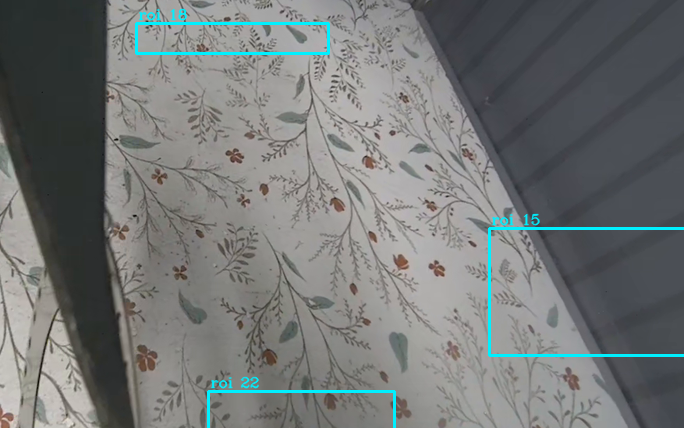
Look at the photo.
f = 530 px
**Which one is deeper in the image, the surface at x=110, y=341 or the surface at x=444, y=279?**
The surface at x=444, y=279

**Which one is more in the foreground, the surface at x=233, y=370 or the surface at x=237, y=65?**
The surface at x=233, y=370

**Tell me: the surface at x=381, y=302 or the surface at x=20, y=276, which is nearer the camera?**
The surface at x=20, y=276

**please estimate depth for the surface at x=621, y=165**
611mm

